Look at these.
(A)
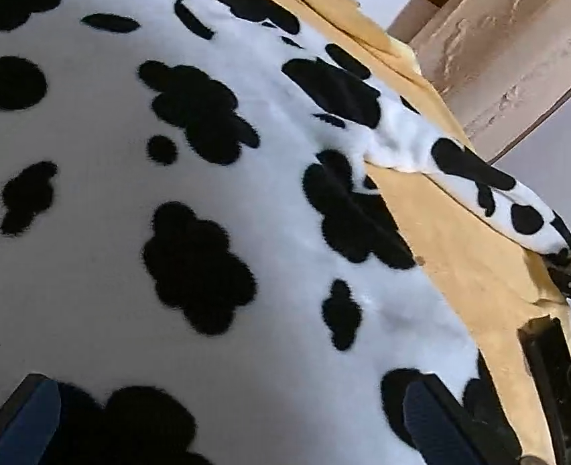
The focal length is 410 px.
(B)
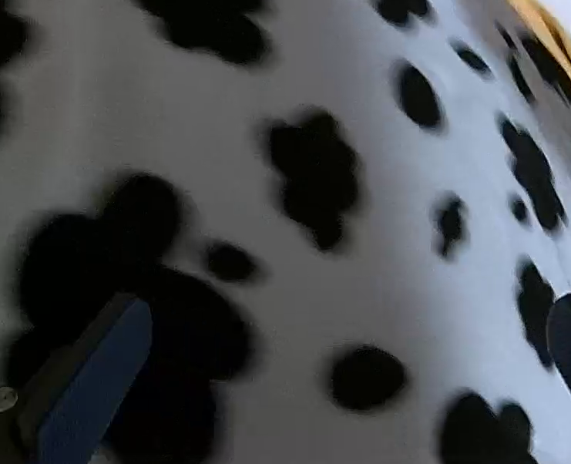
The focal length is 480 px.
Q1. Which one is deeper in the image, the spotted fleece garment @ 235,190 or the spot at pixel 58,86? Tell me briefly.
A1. Looks like the spotted fleece garment @ 235,190.

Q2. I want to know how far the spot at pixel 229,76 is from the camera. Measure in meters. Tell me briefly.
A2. Estimated at 0.169 m.

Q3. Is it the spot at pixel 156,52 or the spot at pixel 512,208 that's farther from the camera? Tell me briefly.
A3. I think the spot at pixel 512,208.

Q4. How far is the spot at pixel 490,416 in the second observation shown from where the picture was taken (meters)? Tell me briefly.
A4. It's about 0.178 m away.

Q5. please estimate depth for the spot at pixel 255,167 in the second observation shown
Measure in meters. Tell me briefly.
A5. Roughly 0.165 m.

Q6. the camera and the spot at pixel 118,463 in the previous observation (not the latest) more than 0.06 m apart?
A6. Yes.

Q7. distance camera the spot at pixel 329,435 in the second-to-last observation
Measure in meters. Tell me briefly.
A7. 0.152 m or so.

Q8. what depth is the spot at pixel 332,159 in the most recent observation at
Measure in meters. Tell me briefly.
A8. Looks like 0.184 m.

